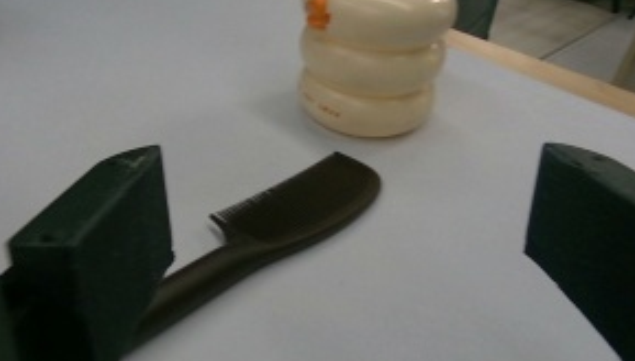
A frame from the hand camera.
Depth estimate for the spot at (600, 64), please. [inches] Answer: 89.1 inches.
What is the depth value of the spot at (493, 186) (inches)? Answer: 12.1 inches.
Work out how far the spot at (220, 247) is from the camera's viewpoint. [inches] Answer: 9.2 inches.
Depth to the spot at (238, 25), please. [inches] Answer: 19.4 inches.
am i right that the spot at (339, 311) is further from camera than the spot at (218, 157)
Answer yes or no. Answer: No.
